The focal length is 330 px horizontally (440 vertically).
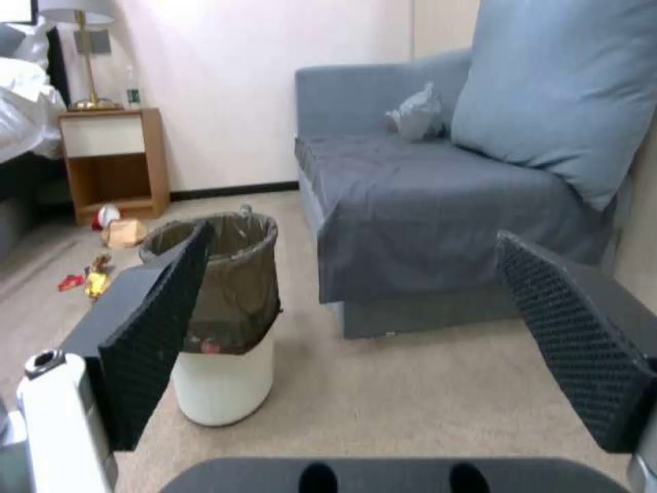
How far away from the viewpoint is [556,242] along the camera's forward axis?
2.571 ft

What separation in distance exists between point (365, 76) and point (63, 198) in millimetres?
1731

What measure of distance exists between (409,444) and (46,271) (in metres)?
1.360

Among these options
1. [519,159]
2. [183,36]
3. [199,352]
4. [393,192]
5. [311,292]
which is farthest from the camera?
[183,36]

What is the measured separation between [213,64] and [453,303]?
1625 millimetres

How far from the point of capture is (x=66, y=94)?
1735mm

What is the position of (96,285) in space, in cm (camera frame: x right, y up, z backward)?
(-72.1, -9.1, -102.5)

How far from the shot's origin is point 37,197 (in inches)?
68.35

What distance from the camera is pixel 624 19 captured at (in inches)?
27.12

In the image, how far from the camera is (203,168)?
196.8cm

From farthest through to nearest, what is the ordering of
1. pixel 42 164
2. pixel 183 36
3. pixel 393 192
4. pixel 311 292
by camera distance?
1. pixel 183 36
2. pixel 42 164
3. pixel 311 292
4. pixel 393 192

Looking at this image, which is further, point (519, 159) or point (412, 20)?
point (412, 20)

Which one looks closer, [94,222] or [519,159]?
[519,159]

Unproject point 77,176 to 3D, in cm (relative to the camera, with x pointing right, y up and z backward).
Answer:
(-124.3, 26.2, -163.0)

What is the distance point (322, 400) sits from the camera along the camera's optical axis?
0.648 metres

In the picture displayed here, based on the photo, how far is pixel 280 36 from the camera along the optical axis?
1.851 metres

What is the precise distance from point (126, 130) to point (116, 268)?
2.005 feet

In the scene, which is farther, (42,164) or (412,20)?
(412,20)

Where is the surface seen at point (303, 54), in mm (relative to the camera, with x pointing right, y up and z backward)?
(-146, 825, -1898)

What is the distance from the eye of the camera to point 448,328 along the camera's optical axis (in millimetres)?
842

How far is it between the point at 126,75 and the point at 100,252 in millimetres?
830

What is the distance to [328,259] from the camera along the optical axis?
70.7 cm

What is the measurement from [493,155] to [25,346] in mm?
1324
